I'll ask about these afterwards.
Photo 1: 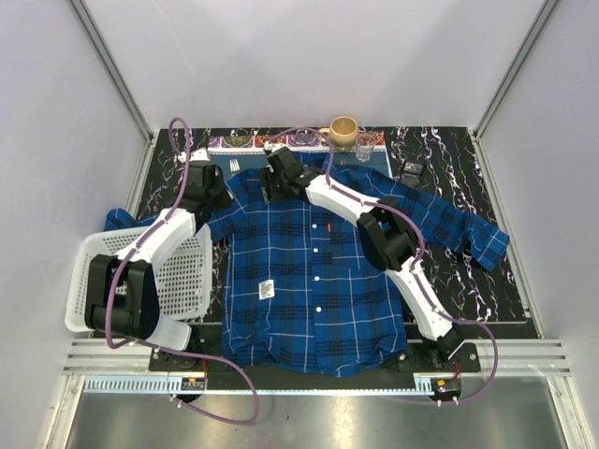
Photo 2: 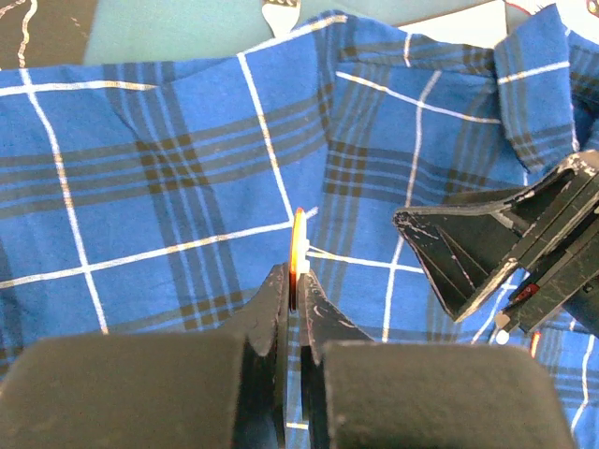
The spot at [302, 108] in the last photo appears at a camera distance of 22.6cm.
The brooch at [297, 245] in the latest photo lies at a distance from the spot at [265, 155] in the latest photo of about 10.6cm.
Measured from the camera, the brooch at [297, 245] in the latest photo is 13.4cm away.
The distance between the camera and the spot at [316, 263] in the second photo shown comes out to 24.3cm.
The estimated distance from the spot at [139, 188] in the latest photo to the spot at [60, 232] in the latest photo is 5.0cm.
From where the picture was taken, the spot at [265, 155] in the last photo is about 22.5cm away.
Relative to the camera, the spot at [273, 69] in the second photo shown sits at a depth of 21.3cm.
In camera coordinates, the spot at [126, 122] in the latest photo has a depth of 21.3cm.
